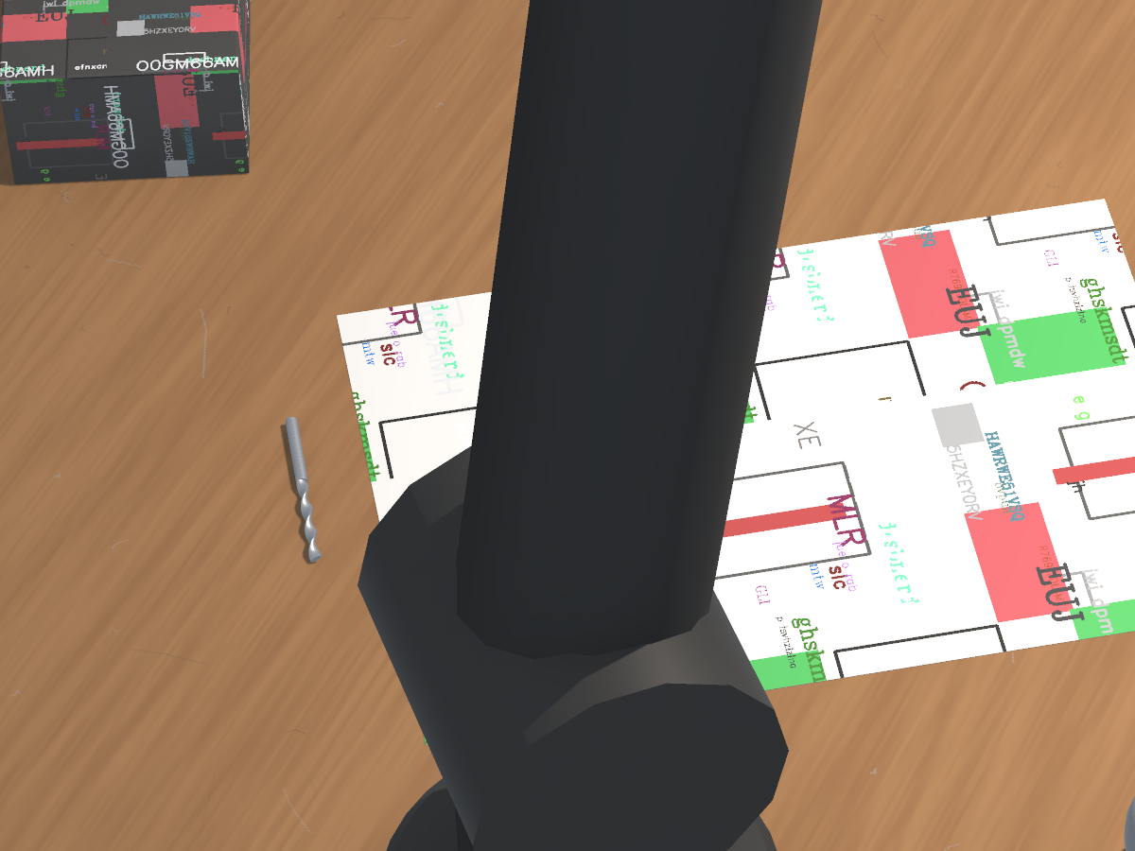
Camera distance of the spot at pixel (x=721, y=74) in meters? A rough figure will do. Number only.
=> 1.3
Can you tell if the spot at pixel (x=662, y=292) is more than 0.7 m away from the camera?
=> Yes
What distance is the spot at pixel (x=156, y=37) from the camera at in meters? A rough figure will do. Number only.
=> 1.9
